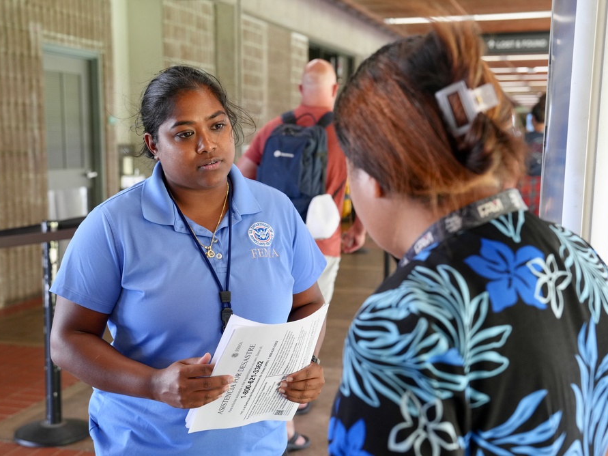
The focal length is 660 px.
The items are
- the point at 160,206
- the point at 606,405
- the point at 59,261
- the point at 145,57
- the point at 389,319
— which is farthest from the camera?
the point at 145,57

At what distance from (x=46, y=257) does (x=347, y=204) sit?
193 cm

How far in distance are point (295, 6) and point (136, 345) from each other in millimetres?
9233

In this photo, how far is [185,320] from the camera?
155cm

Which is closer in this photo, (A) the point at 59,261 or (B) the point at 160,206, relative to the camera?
(B) the point at 160,206

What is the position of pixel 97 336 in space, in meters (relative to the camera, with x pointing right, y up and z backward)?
(-0.49, -0.26, -1.57)

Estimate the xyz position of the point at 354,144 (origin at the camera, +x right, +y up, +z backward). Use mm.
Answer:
(71, 117, -923)

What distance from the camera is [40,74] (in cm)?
618

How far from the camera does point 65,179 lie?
6.80m

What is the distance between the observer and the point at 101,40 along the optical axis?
6.97m

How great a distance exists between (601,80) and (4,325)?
5.01 m

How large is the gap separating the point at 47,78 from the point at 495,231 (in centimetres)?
640

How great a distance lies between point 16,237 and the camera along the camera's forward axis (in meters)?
3.16

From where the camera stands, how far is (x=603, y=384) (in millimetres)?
956

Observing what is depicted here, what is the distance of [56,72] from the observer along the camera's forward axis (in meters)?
6.57

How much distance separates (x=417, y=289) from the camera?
821 mm

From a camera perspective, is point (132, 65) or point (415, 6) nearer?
point (415, 6)

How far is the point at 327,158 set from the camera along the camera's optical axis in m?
3.74

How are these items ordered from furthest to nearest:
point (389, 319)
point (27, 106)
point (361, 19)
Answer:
point (361, 19)
point (27, 106)
point (389, 319)

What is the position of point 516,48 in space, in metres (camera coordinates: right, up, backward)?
(4.05, 3.43, -12.54)

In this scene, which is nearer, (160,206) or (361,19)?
(160,206)

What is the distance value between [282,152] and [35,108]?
11.6ft

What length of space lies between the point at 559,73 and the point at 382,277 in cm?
522
